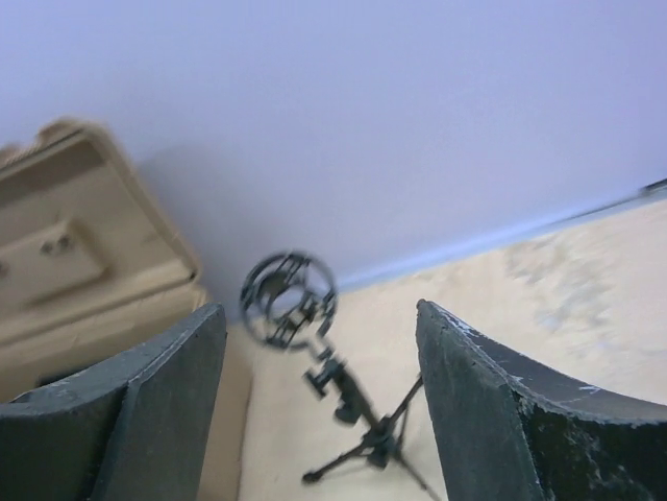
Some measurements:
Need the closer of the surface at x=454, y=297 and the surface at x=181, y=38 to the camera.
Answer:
It's the surface at x=181, y=38.
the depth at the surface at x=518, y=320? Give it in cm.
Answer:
It's about 57.4 centimeters away.
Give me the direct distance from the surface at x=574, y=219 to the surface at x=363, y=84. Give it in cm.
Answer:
Around 36.9 centimeters.
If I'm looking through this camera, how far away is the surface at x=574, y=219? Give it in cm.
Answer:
66.1 centimeters.
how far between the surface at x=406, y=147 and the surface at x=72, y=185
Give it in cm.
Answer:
Estimated: 42.3 centimeters.
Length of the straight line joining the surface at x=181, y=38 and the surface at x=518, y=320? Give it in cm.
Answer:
The distance is about 52.1 centimeters.
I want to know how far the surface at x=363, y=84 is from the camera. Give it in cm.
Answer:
Looks like 53.9 centimeters.
